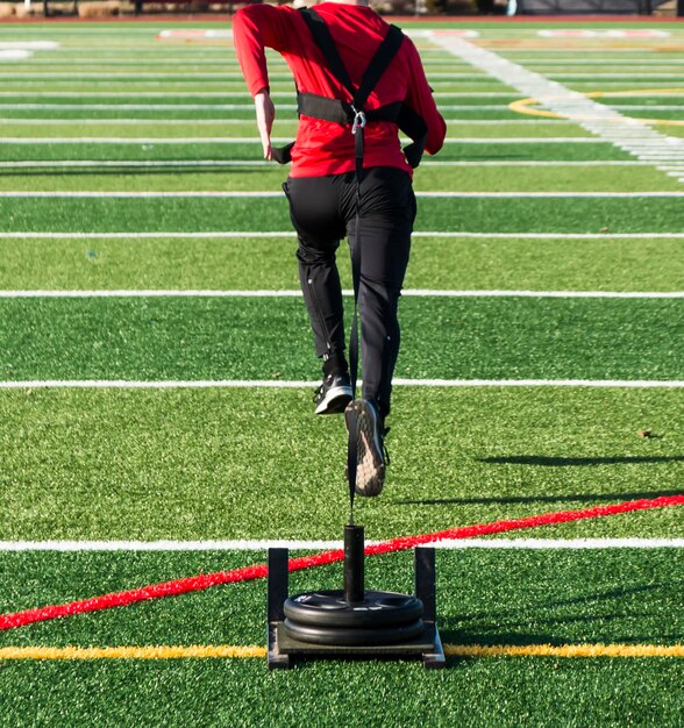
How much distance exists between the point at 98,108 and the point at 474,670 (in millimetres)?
29658

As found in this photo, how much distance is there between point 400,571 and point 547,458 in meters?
2.33

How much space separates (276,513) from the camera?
31.2 ft

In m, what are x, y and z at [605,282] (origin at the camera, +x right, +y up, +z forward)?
(1.64, 0.51, 16.99)

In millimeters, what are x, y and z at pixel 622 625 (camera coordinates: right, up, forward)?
(796, -740, 7717)

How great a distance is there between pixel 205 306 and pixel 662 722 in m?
9.26

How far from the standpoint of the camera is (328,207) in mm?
9694

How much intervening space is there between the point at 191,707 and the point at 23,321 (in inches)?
332

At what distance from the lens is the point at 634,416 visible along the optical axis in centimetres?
1182

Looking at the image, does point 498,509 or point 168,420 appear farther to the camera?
point 168,420

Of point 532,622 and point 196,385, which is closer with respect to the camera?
point 532,622

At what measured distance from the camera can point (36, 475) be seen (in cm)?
1034

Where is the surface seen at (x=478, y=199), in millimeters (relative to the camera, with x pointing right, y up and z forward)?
(1152, 1388, 22945)

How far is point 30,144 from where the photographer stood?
29.7m

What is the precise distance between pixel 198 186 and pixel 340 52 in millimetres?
14846

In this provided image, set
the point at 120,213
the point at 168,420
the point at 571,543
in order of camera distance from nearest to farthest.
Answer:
the point at 571,543
the point at 168,420
the point at 120,213

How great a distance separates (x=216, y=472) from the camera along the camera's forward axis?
10.4m

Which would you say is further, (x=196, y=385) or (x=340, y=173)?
(x=196, y=385)

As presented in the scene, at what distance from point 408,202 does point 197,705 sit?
3.14 m

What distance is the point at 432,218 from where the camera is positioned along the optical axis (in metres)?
21.3

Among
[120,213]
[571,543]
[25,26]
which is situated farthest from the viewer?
[25,26]

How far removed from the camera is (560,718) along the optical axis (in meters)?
6.72

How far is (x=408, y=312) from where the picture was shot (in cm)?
1546
